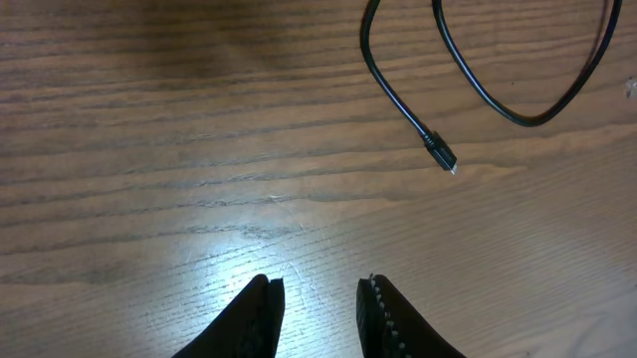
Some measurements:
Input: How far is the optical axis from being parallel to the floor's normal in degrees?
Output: 22
